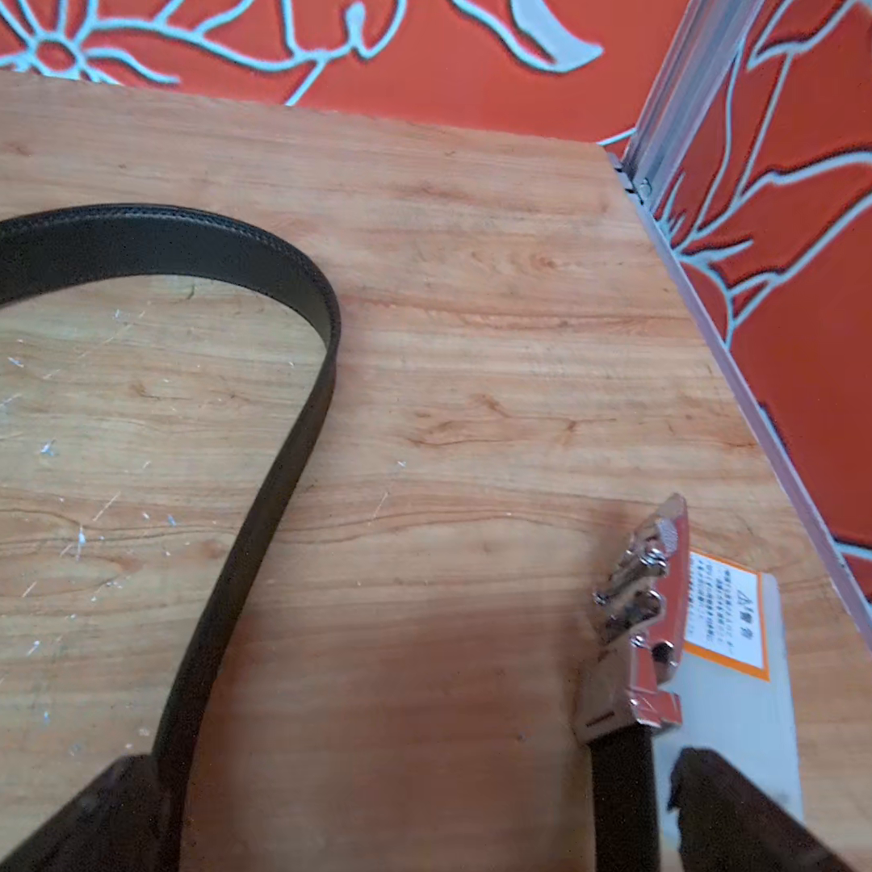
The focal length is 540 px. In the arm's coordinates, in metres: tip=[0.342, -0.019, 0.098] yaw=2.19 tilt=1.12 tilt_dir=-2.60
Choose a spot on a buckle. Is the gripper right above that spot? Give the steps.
Buckle: pixel (643, 597)
Spot straight below the gripper: (376, 839)
Offset right in the image ~ 0.082 m
Offset up in the image ~ 0.061 m
Image right, in the arm's axes = (cos(yaw), sin(yaw)) = (cos(2.19), sin(2.19)) = (-0.580, 0.814)
Image up, in the arm's axes = (-sin(yaw), cos(yaw)) = (-0.814, -0.580)
Move = offset right * image right + offset up * image up = 0.082 * (-0.580, 0.814) + 0.061 * (-0.814, -0.580) = (-0.097, 0.031) m
Goal = tip + move = (0.342, -0.019) + (-0.097, 0.031) = (0.245, 0.012) m
Distance to move = sqrt((-0.097)**2 + 0.031**2) = 0.102 m
Lined up (within 0.02 m)? 0.102 >= 0.02, so no
